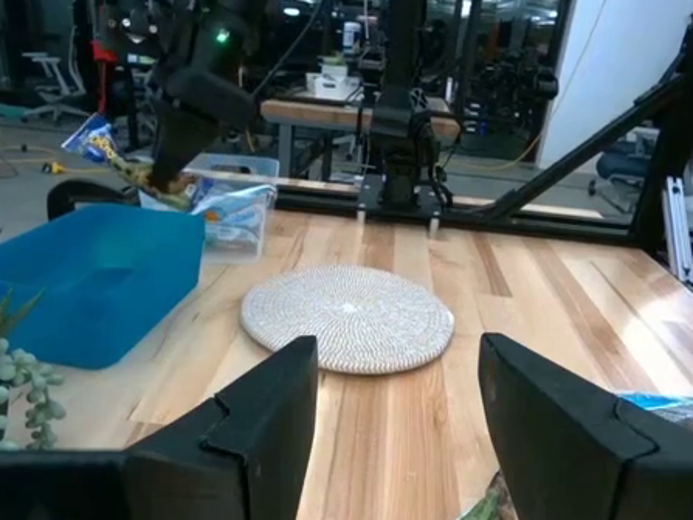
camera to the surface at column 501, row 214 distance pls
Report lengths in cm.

Around 74.6 cm.

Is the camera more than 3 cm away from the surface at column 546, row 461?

yep

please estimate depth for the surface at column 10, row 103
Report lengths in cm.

Close to 408.7 cm.

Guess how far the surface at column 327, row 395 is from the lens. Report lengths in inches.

I'd estimate 14.6 in.

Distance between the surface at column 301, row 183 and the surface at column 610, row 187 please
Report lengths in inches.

135.4 in or so.

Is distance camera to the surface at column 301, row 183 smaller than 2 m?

yep

